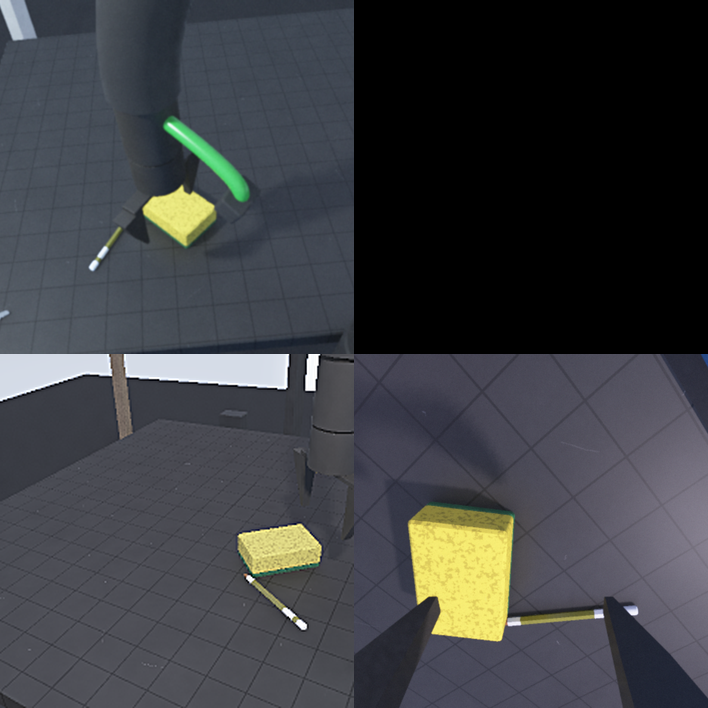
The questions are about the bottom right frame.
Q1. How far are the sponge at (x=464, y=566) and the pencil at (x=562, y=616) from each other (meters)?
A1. 0.099 meters

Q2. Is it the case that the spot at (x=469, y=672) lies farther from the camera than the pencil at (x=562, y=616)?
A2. Yes

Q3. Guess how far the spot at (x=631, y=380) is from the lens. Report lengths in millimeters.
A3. 171 millimeters

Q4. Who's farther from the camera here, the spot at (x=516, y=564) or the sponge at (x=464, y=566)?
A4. The spot at (x=516, y=564)

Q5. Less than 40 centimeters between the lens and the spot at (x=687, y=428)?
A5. Yes

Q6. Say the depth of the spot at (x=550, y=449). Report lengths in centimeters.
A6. 19.4 centimeters

